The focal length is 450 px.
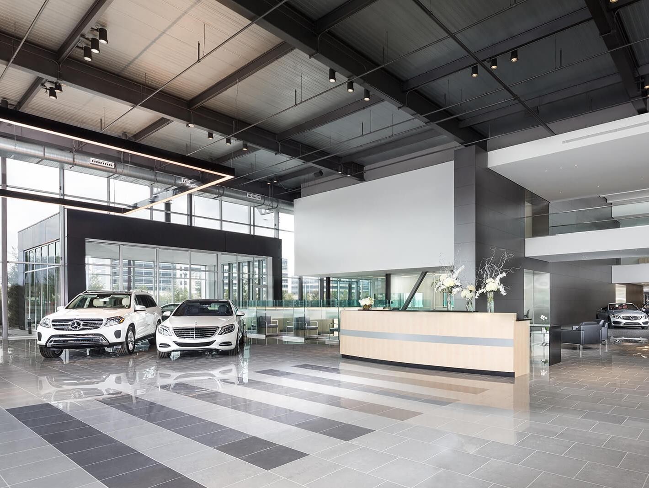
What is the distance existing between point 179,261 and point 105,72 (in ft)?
31.7

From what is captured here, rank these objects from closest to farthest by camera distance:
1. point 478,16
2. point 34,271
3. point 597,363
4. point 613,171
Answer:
point 478,16 → point 597,363 → point 613,171 → point 34,271

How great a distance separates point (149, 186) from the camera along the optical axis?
1766 centimetres

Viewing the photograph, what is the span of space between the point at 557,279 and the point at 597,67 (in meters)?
10.8

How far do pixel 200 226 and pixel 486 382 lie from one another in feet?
46.7

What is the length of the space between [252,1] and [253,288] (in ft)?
50.2

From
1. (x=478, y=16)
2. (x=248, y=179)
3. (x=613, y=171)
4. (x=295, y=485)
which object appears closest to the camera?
(x=295, y=485)

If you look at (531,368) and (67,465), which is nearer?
(67,465)

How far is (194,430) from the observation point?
4.63m

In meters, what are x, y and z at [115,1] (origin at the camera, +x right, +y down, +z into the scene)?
(-3.50, -4.08, 7.50)

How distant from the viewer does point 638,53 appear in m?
9.20

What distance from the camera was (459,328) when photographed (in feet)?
28.0

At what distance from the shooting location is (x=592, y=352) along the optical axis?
12219 millimetres

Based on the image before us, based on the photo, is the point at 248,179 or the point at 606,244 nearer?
the point at 606,244

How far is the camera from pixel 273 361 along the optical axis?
32.3 ft

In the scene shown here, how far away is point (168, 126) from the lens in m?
13.3

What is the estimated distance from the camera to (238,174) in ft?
60.1

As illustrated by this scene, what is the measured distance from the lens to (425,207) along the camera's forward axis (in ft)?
47.1

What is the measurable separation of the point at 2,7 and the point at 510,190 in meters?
13.8

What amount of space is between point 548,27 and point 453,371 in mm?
6606

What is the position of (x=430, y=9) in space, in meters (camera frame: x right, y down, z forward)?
(1.83, -4.03, 7.67)

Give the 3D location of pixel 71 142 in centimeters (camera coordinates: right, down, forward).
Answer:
(-797, -317, 1403)

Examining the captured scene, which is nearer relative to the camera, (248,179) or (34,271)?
(34,271)
